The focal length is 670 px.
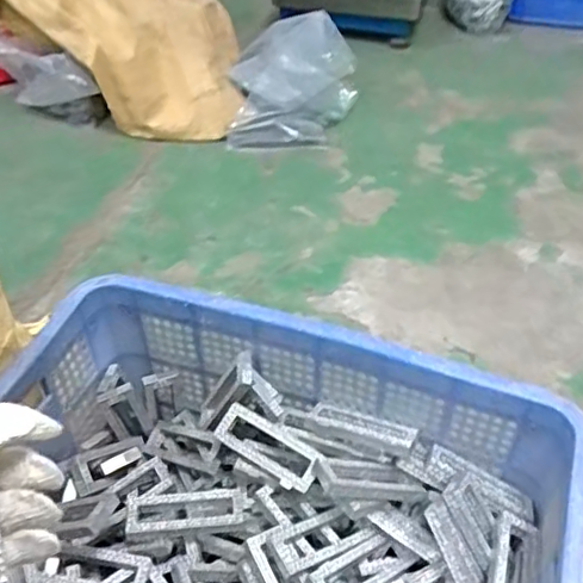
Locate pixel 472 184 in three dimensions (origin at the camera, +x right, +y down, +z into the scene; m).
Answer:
(0.363, -0.215, 1.341)

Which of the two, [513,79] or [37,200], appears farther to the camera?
[513,79]

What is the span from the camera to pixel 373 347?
642mm

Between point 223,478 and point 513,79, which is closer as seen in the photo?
point 223,478

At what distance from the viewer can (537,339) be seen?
1015 millimetres

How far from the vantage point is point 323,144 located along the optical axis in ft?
4.693

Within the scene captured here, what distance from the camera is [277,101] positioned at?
4.816 ft

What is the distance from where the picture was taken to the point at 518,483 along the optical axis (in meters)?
0.671

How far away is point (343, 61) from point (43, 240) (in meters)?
0.783

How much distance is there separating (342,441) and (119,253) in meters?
0.631

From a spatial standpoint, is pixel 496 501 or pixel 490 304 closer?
pixel 496 501

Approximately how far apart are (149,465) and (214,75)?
104.8cm

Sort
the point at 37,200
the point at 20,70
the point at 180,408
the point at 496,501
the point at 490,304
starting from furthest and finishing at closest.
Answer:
the point at 20,70, the point at 37,200, the point at 490,304, the point at 180,408, the point at 496,501

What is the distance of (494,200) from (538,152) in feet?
0.724

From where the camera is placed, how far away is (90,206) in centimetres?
135.9

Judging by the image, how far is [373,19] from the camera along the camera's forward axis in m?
1.713

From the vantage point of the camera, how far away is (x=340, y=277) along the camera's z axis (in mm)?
1140

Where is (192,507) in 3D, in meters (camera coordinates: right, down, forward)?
(-0.099, 0.216, 0.670)

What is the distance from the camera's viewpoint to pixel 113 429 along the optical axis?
76.6 cm

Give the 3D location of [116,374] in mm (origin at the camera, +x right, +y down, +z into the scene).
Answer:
(-200, 95, 768)

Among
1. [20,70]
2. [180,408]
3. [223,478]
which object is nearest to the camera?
[223,478]

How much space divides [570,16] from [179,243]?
135.8 centimetres

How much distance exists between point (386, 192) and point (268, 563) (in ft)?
2.810
